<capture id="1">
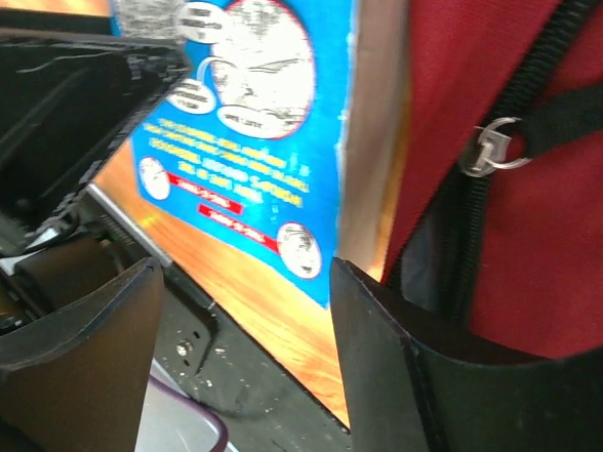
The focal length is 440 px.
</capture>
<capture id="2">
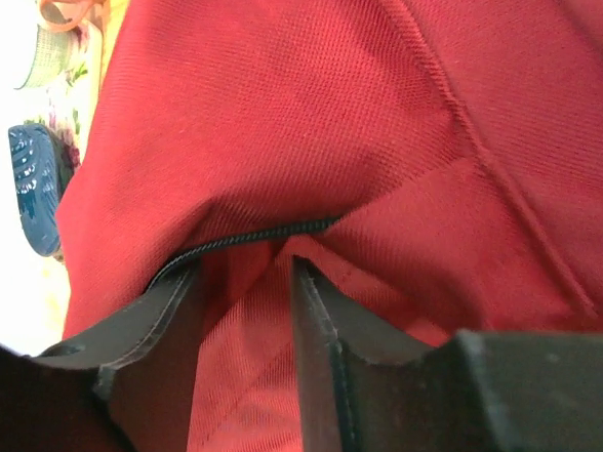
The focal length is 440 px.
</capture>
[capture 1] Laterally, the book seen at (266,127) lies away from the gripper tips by 1.3 centimetres right.
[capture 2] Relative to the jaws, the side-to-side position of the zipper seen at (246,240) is 0.6 centimetres right.
